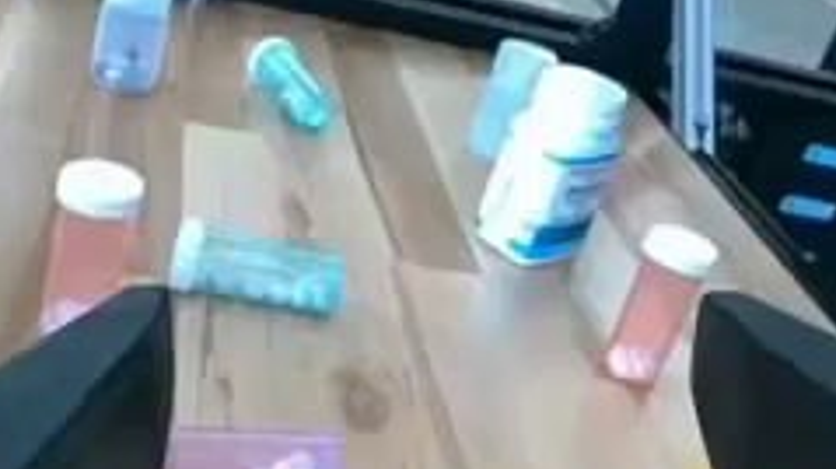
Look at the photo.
**Depth of the white cap at (103, 190) from the viewer in centimeters? Leave out the unit.**
35.0

**depth of the white bottle at (543, 187)
In centimeters, please. Leave out the unit.**
50.1

**what length is the white bottle at (543, 187)
In centimeters, please. Leave out the unit.**
9.1

**Width across the white bottle at (543, 187), please. In centimeters, please. Leave out the unit.**
5.0

**Between the white bottle at (543, 187) and the white cap at (103, 190), what's the distance in centimeters? Leave out the unit.**
22.1

